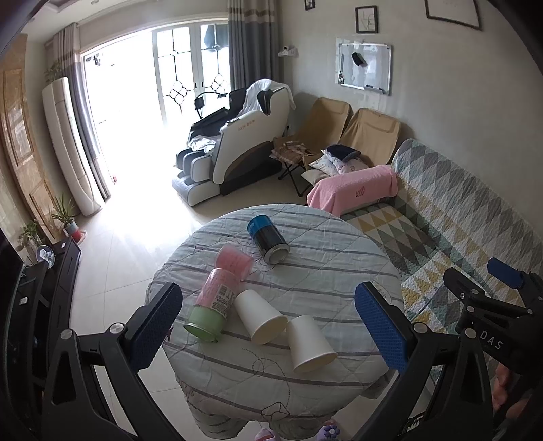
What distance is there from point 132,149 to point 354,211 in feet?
9.824

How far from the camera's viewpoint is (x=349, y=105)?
1.605 metres

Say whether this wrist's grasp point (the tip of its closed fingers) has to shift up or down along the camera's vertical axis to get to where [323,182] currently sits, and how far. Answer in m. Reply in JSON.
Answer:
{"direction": "up", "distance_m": 0.254}

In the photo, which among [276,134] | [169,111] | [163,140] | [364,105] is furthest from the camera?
[163,140]

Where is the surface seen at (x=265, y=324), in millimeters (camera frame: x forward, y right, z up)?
(304, -2, -160)

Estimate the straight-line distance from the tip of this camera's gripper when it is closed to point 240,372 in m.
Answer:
0.279

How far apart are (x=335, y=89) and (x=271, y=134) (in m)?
0.824

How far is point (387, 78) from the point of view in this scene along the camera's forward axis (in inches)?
43.60

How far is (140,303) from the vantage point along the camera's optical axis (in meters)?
1.132

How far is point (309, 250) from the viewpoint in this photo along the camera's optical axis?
513 mm

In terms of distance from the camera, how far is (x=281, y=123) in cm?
205.4

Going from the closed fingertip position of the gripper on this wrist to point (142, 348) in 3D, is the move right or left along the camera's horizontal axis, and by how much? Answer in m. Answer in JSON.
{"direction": "left", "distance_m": 0.051}

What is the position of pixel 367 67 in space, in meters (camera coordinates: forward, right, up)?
(1.215, 0.829, 1.280)

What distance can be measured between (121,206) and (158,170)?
87.4 centimetres

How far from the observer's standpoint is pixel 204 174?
1.817 meters

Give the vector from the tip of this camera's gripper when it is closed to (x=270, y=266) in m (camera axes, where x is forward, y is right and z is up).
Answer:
(0.351, 0.010, -0.065)

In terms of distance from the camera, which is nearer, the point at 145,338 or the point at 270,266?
the point at 145,338

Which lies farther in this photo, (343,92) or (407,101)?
(343,92)

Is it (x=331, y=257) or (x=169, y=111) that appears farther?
(x=169, y=111)

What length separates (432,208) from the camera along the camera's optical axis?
972 mm

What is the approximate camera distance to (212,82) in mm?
2306

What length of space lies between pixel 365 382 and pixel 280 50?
313.4 cm

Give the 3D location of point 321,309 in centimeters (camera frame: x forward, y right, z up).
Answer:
(38.7, 11.1, -17.4)

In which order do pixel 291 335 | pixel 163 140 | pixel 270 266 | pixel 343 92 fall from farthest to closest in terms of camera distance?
pixel 163 140 > pixel 343 92 > pixel 270 266 > pixel 291 335

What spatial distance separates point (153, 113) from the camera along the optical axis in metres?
2.312

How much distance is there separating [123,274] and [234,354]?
1441 mm

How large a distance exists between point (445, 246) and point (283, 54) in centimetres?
264.8
